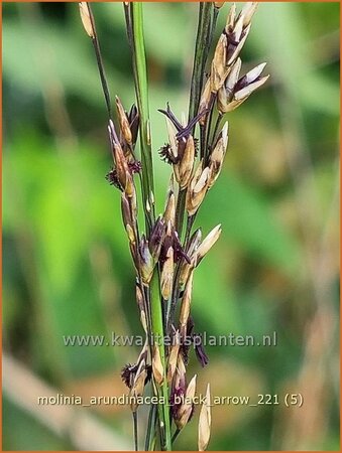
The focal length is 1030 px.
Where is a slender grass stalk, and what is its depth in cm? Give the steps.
Position in the image: (150, 201)
Endpoints: (135, 2), (165, 449)
Size in the image = √((165 − 135)² + (449 − 2)²) = 448 px
True size ≈ 4.0 cm
Distance = focal length × true size ÷ size in the image = 1030 × 4.0 ÷ 448 = 9.2 cm
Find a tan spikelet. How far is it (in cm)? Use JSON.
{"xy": [205, 423], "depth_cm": 10.0}
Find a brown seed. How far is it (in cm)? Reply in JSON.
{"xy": [218, 155], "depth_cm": 9.2}
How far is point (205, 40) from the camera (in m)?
0.090
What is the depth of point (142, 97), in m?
0.090
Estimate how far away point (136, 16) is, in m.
0.090
